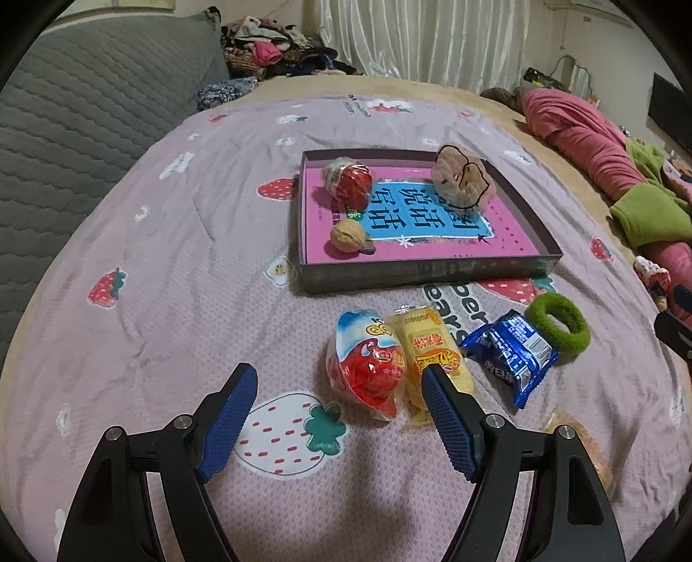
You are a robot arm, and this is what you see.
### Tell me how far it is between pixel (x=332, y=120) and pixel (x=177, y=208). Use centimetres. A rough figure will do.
38

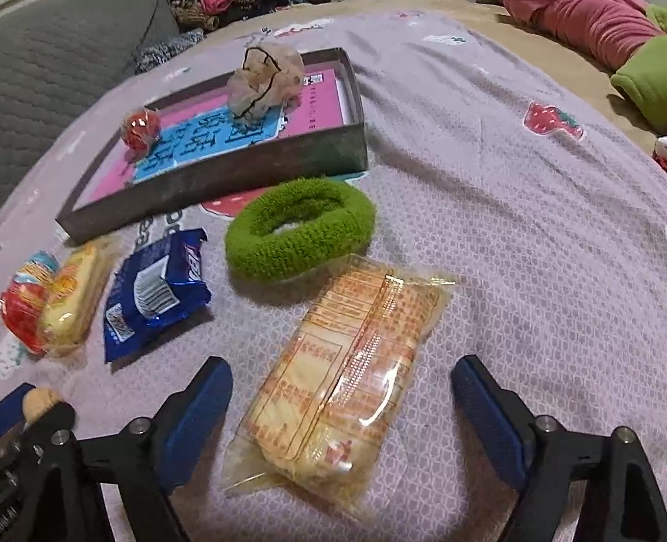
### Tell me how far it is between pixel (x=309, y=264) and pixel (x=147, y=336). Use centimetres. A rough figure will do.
9

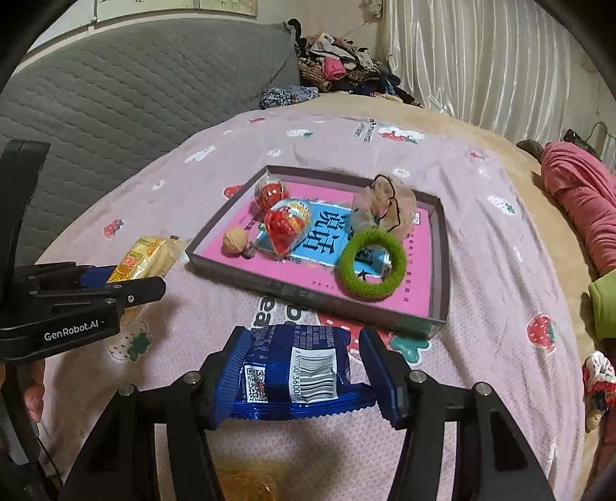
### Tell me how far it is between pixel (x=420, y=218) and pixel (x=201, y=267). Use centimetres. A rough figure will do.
32

